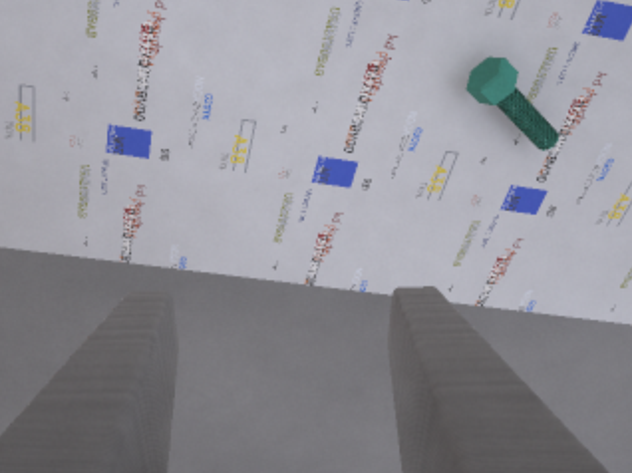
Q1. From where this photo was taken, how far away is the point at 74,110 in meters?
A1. 0.151m.

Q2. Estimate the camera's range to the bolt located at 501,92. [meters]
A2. 0.145m.

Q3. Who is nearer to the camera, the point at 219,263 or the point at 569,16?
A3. The point at 569,16.

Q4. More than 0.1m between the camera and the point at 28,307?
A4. Yes.

